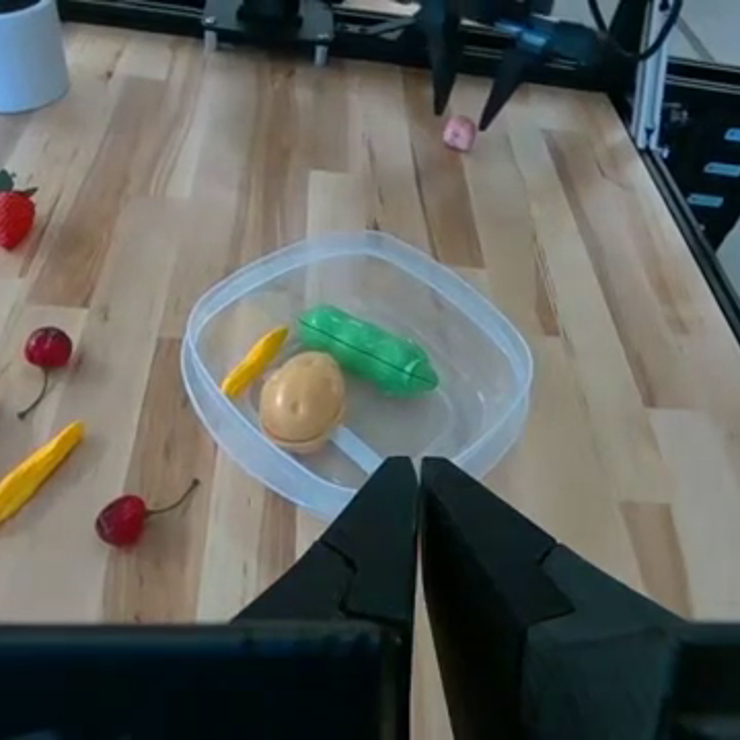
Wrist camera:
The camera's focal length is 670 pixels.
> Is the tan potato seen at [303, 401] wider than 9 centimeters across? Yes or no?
no
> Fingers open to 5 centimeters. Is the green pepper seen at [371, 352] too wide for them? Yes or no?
no
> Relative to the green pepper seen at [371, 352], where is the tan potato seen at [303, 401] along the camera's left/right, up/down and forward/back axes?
3.6 centimeters left, 2.7 centimeters down, 3.9 centimeters back
